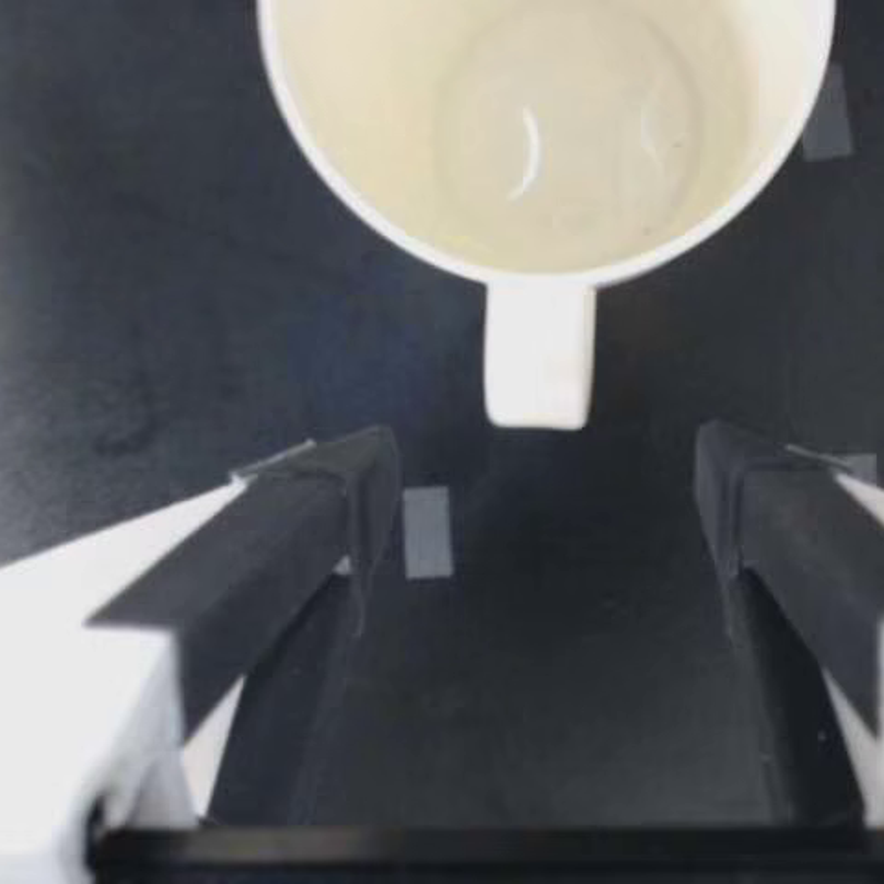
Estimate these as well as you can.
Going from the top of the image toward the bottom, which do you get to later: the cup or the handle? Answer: The handle
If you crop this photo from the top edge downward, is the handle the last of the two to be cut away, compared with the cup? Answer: Yes
